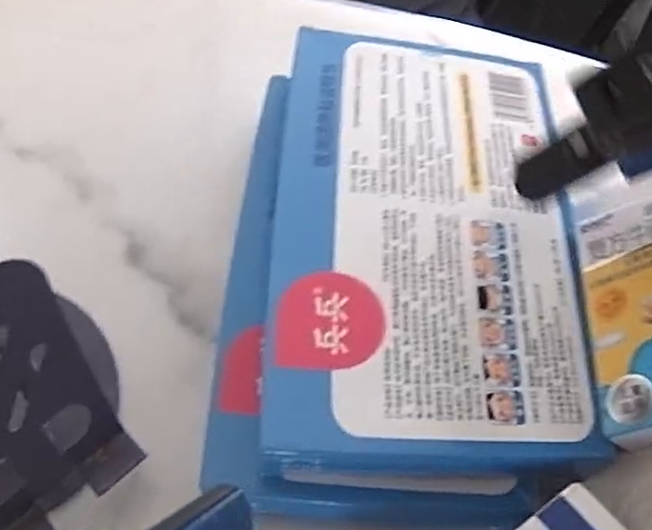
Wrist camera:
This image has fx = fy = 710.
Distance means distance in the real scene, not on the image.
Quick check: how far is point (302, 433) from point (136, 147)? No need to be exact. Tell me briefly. 0.16 metres or so.
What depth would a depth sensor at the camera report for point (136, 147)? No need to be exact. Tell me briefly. Roughly 0.30 metres from the viewpoint.
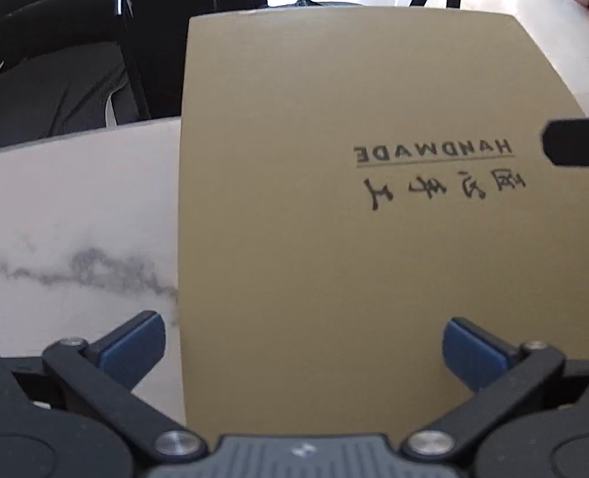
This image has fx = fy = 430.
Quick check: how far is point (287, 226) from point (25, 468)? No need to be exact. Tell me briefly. 0.15 metres or so.
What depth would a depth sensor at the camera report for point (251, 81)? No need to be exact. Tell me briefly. Roughly 0.23 metres from the viewpoint.
